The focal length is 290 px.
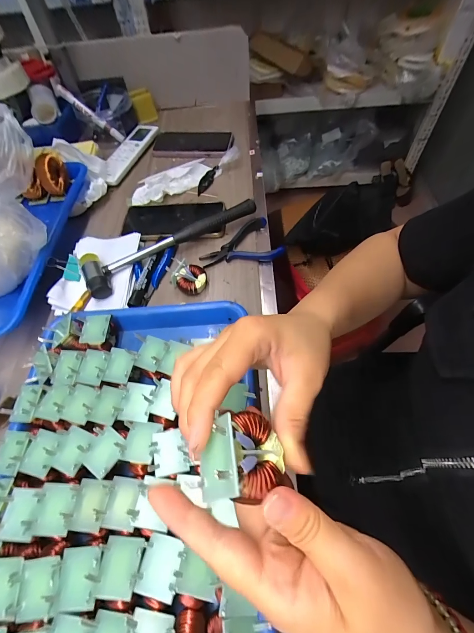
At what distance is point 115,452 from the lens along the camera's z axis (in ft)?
0.846

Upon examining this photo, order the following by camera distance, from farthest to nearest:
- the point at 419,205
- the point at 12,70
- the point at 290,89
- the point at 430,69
the point at 419,205 → the point at 290,89 → the point at 430,69 → the point at 12,70

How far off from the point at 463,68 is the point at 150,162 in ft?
4.293

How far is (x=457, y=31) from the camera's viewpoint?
3.177 ft

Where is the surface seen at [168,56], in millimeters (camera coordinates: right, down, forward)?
(-156, -590, 650)

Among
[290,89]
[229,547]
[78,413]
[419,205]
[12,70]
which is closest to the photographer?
[229,547]

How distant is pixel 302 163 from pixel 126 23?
839mm

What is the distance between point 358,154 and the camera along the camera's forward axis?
1320 mm

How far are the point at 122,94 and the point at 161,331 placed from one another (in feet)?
1.862

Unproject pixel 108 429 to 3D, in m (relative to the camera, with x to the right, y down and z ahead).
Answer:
(-0.121, 0.105, 0.268)

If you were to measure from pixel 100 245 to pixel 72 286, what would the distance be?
0.078 m

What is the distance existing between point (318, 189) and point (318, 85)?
43.1 cm

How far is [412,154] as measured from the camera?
133.3 centimetres

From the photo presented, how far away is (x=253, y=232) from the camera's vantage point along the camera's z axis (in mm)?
442

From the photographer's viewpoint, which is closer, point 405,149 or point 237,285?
point 237,285

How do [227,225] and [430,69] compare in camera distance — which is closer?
[227,225]

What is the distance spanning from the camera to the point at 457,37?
3.243ft

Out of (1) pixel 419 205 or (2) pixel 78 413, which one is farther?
(1) pixel 419 205

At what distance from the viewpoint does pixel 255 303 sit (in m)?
0.387

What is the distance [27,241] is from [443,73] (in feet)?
4.927

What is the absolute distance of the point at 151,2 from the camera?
0.996 metres

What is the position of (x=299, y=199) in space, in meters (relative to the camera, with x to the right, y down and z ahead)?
(0.324, -0.601, 1.480)

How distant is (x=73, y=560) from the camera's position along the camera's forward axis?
22.0 cm
